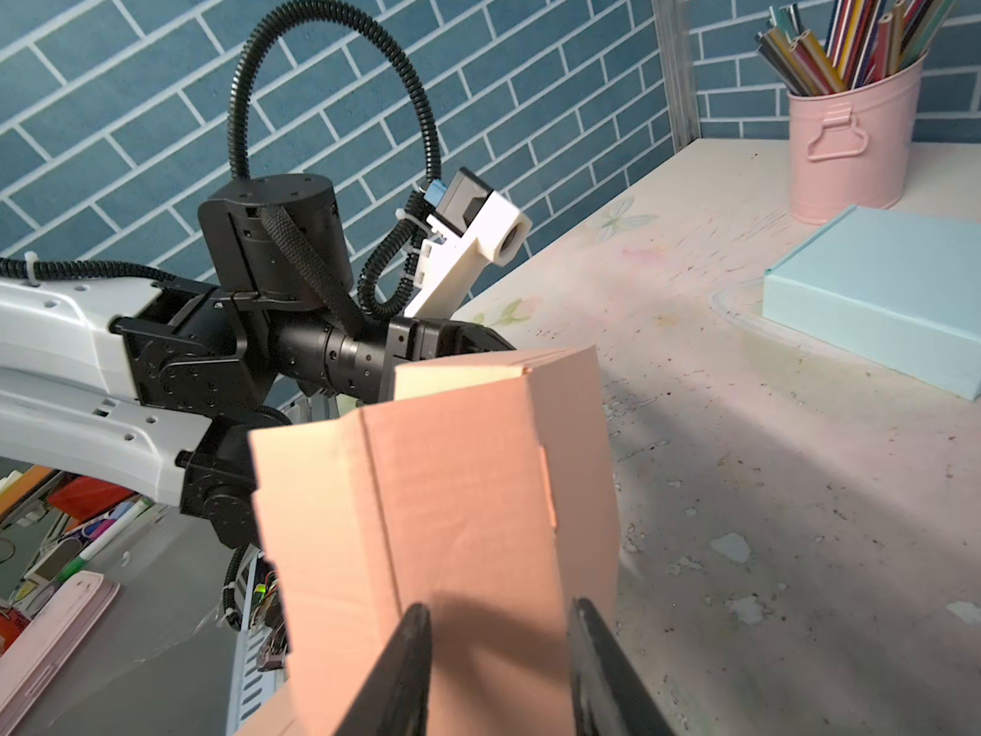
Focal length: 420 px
Operator: how do i move the hand so it points straight at the box @ (940, 298), left/right and up/down
A: left 30 cm, then up 1 cm
B: right 30 cm, then up 1 cm
Robot: B
Operator: how far ahead of the gripper tips is the box @ (940, 298) along its axis
A: 11 cm
B: 3 cm
C: 6 cm
D: 20 cm
Robot: D
